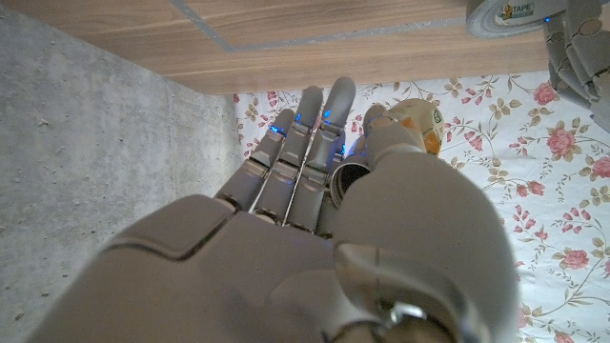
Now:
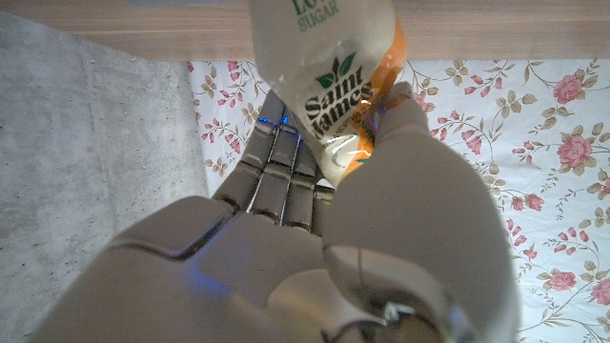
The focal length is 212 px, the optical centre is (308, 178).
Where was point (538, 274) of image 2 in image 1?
[553, 255]
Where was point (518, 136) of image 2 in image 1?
[512, 133]
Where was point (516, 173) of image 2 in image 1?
[515, 164]
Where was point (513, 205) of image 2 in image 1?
[518, 192]
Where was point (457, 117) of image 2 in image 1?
[459, 122]
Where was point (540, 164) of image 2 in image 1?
[535, 155]
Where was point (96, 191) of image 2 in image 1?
[168, 196]
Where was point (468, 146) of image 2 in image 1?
[471, 144]
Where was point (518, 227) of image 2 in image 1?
[526, 211]
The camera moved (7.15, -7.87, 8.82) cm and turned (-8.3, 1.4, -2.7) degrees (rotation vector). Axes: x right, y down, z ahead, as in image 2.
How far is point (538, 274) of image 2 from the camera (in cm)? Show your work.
In image 1: (553, 255)
Lens distortion: small, but non-square pixels can throw off triangulation
Depth by eye ≈ 49.6 cm
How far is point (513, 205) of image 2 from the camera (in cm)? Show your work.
In image 1: (518, 192)
Lens distortion: small
With the camera's turn undone = (518, 192) rotated by (8.3, -1.4, 2.7) degrees = (507, 171)
Shift in y = 171 − 205 = -34 px
Pixels from centre = 171 − 178 = -7 px
Depth = (focal length × move down − pixels from centre × move ahead) / shift = (212 × (-7.87) − (-7) × 8.82) / (-34) = (-1668.44 − (-61.74)) / (-34) = -1606.7 / (-34) = 47.3 cm
